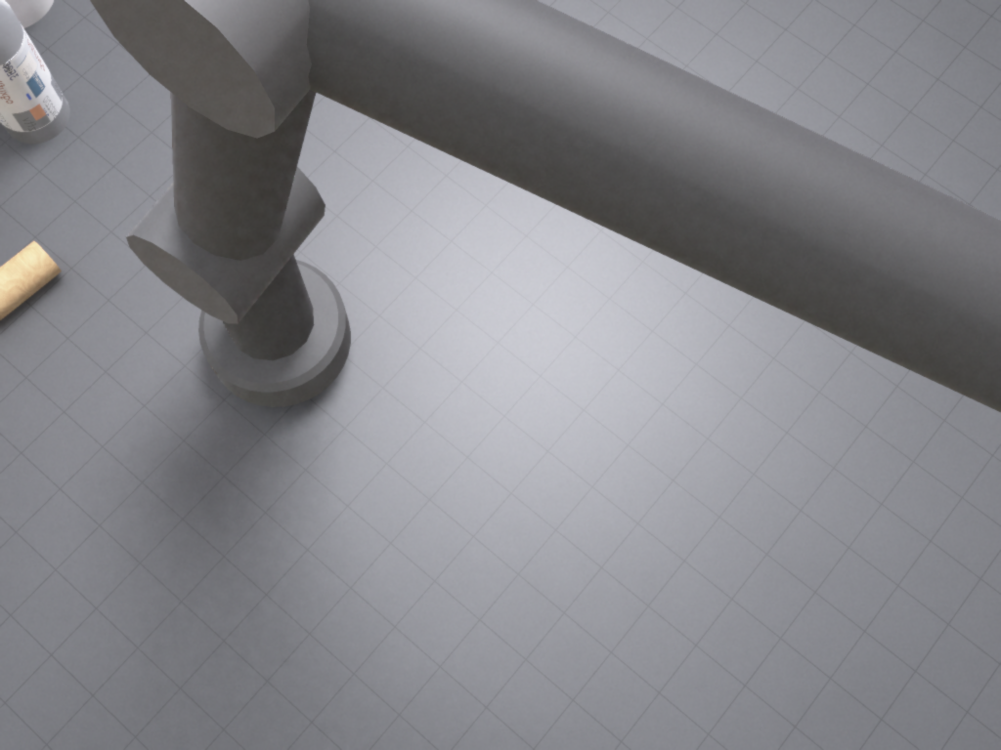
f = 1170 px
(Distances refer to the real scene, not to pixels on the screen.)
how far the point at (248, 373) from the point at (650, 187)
0.41 m.
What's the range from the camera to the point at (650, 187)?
0.33 m.
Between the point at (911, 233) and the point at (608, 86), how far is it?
0.09 m.
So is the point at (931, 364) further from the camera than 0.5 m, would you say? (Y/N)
N.
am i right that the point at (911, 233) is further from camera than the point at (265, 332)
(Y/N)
N.
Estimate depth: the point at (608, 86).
0.32 m.
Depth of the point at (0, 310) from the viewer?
0.72 m.
